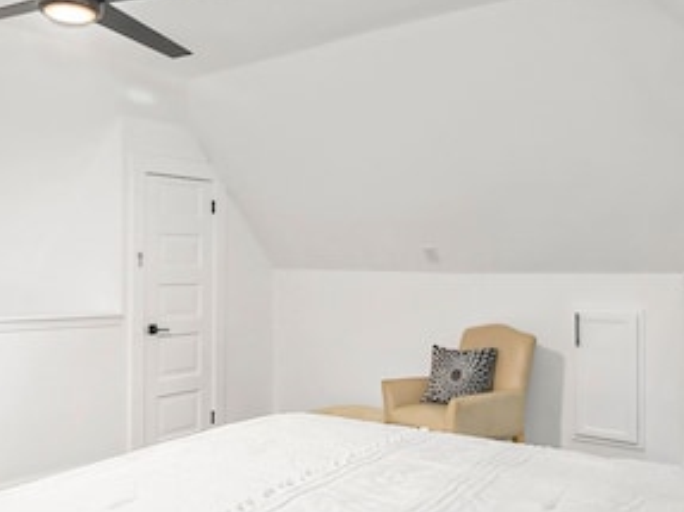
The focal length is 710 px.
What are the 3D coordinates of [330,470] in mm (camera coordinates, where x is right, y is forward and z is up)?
(-41, 1937, -582)

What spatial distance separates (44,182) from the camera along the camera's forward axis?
4.12 metres

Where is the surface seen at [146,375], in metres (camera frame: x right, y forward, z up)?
(-1.29, 4.51, -0.78)

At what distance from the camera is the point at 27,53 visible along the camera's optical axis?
3924mm

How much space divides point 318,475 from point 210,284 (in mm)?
3323

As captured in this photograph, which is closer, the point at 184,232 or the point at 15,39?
the point at 15,39

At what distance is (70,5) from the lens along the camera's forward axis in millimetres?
2290

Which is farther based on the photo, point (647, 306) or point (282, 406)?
point (282, 406)

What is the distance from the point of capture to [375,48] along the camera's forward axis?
3937 millimetres

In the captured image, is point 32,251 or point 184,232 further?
point 184,232

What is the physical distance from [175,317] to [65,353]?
1.03m

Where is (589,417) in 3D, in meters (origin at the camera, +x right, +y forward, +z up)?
(1.46, 4.44, -0.97)

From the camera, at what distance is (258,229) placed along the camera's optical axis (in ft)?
17.9

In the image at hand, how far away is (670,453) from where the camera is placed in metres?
4.23

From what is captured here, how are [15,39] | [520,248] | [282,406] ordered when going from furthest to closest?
[282,406] > [520,248] > [15,39]

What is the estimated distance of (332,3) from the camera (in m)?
3.47

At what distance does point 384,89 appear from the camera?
13.4 feet

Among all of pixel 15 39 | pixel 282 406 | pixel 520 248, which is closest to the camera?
pixel 15 39

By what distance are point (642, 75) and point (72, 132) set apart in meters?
3.14

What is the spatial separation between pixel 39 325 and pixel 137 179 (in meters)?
1.25

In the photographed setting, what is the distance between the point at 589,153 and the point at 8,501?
3330 millimetres

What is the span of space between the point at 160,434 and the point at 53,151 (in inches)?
77.0

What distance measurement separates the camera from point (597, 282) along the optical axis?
449 centimetres
